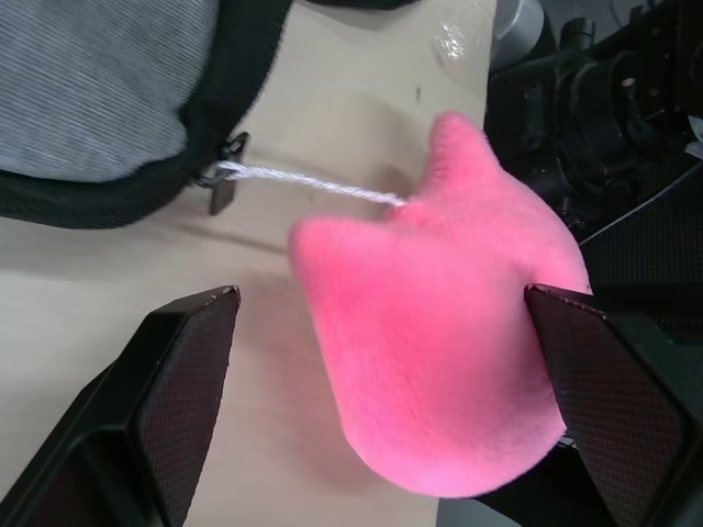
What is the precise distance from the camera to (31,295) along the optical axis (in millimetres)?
96

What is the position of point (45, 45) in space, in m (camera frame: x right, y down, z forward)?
(-0.054, -0.038, 0.075)

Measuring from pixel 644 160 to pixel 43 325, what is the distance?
292mm

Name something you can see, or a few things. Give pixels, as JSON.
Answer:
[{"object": "white string", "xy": [309, 182]}]

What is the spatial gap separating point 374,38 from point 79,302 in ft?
0.442

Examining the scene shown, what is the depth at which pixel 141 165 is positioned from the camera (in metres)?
0.093

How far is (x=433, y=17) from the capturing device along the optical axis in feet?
0.607

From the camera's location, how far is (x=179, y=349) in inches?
2.72

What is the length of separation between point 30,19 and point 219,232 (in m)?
0.058

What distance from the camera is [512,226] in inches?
4.59

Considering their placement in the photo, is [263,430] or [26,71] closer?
[26,71]

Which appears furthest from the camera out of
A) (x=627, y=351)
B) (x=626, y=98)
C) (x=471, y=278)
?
(x=626, y=98)

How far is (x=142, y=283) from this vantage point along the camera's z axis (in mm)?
107

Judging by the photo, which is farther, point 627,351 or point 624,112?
point 624,112

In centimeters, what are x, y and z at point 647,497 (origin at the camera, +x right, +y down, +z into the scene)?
(4.4, 3.5, 6.4)

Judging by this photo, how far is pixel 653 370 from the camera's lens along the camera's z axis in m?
0.064

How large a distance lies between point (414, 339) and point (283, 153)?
0.071 m

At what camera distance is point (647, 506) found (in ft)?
0.209
